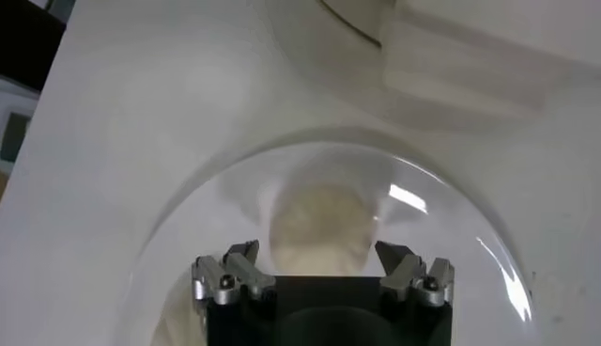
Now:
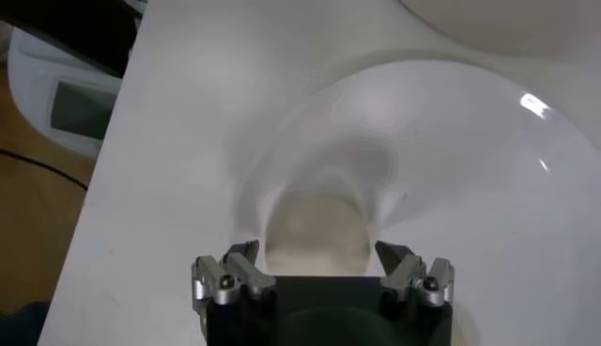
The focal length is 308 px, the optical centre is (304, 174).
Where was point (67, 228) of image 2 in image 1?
hidden
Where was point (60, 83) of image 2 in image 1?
[12, 113]
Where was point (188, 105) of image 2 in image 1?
[88, 183]
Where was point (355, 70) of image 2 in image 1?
[263, 144]
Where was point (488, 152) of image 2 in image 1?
[395, 232]
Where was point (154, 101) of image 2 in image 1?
[52, 178]
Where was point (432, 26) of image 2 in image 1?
[343, 99]
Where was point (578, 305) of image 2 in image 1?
out of view
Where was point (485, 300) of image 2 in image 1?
out of view
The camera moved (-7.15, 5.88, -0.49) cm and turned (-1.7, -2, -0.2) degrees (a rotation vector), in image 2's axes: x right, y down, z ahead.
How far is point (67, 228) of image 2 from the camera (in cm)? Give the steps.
Same point in image 1: hidden, so can't triangulate
Depth by eye ≈ 99.3 cm
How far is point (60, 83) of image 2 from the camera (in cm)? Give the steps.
Same point in image 1: (12, 113)
Lens distortion: small
With the camera's turn undone = (12, 113) rotated by (1.7, 2, 0.2) degrees = (30, 105)
Shift in x = 30 − 60 = -30 px
Pixels from centre = 30 − 304 = -274 px
Depth = (focal length × move right − pixels from centre × move ahead) / shift = (308 × (-7.15) − (-274) × (-0.49)) / (-30) = (-2202.2 − 134.26) / (-30) = -2336.46 / (-30) = 77.9 cm
